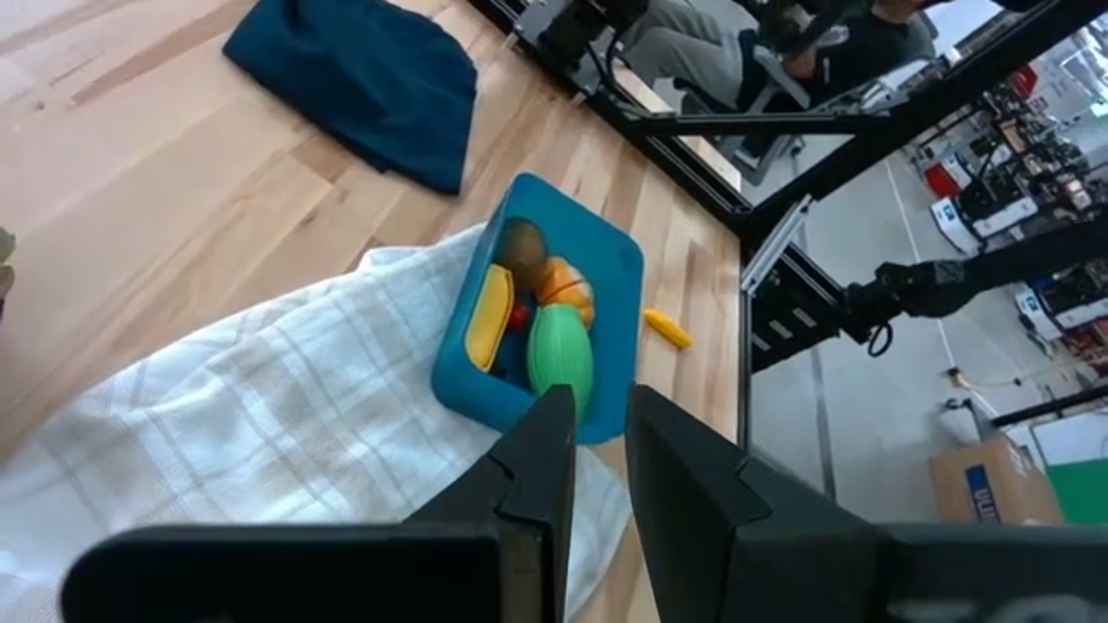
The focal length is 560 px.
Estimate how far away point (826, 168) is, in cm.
71.9
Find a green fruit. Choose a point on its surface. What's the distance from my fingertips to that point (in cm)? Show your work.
Where the fingertips would meet: at (609, 414), depth ≈ 11.0 cm
Green fruit: at (560, 346), depth ≈ 40.0 cm
Forward = object depth − fingertip depth = 40.0 − 11.0 = 29.0 cm
Right of the fingertips ≈ -0.8 cm
Down from the fingertips ≈ 0.3 cm
Distance = √(forward² + right² + down²) = √(29.0² + (-0.8)² + 0.3²) = 29.0 cm
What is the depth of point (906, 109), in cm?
64.6
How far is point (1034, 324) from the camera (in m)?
4.788
